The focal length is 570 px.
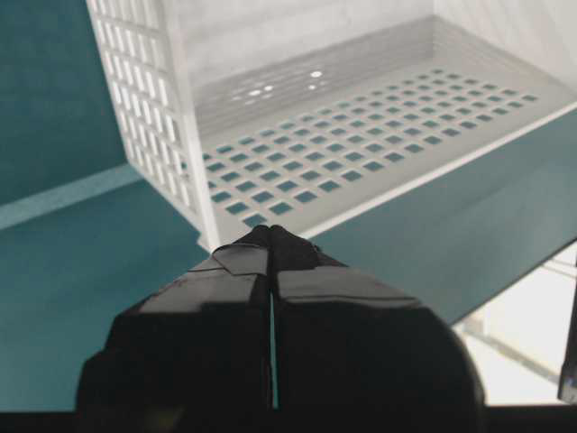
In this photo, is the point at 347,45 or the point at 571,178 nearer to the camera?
the point at 347,45

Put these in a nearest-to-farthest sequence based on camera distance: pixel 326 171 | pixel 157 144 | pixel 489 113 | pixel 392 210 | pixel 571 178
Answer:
pixel 157 144 → pixel 326 171 → pixel 489 113 → pixel 392 210 → pixel 571 178

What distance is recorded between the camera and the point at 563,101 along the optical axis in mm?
367

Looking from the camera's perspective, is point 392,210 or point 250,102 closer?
point 250,102

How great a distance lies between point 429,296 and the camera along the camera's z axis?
56.4 centimetres

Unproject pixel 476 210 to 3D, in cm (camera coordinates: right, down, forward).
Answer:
(19.4, -0.2, 56.1)

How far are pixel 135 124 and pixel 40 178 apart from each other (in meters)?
0.064

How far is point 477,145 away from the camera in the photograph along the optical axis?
12.89 inches

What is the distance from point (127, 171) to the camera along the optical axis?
0.338m

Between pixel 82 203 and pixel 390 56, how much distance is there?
0.800ft

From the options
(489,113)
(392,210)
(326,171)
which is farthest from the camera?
(392,210)

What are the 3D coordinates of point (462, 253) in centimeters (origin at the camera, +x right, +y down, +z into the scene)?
(18.3, 4.0, 57.1)

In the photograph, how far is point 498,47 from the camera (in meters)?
0.413

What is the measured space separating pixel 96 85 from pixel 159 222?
0.094 m

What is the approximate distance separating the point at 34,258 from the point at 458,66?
32.1 cm

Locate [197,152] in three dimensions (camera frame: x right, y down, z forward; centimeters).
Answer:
(-3.1, -2.3, 22.0)

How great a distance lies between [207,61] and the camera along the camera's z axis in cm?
34.0

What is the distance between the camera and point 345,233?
46.4 centimetres

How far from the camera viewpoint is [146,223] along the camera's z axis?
35.7 centimetres

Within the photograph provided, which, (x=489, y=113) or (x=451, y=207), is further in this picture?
(x=451, y=207)

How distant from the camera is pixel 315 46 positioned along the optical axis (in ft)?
1.251

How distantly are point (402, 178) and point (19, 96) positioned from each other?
201 mm

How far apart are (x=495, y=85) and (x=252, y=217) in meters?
0.218
